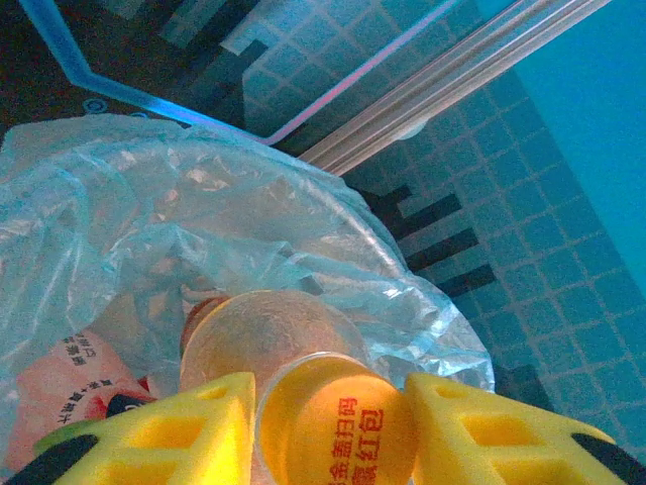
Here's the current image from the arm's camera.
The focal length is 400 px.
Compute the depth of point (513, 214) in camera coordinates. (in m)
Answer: About 0.405 metres from the camera.
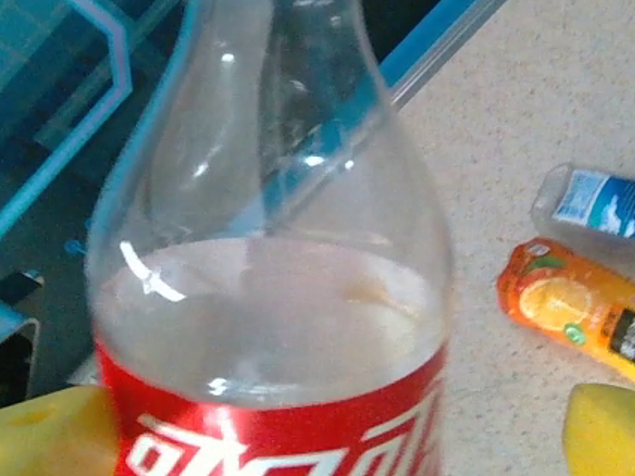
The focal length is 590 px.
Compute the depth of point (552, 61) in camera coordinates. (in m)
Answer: About 0.541 metres from the camera.
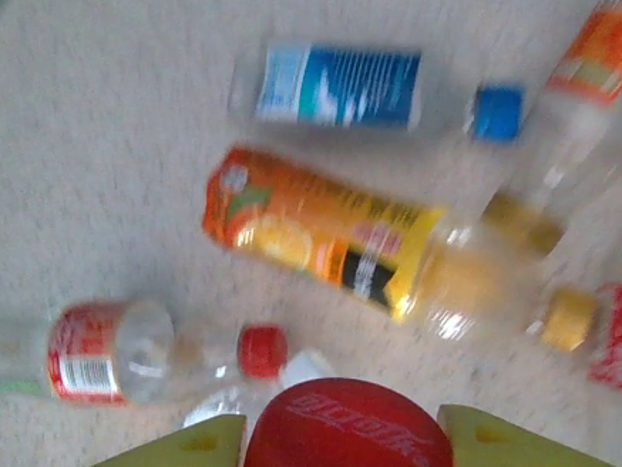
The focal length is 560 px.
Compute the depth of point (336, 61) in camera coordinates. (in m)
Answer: About 0.300 metres from the camera.
